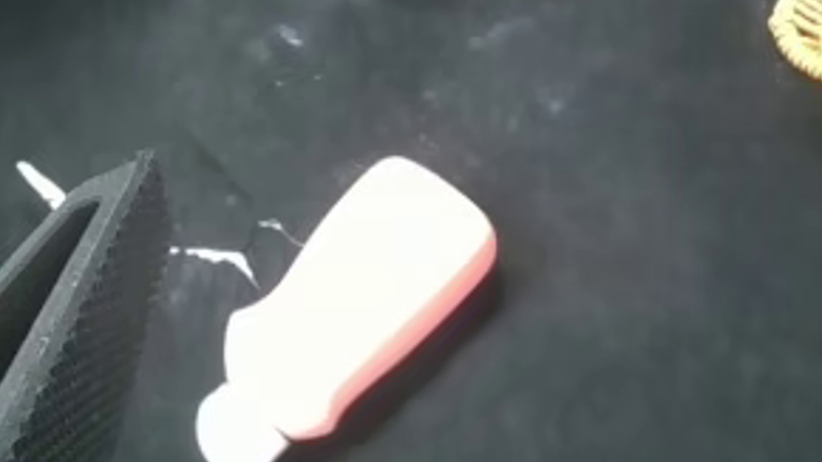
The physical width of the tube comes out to 5 cm.
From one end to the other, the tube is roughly 12 cm.
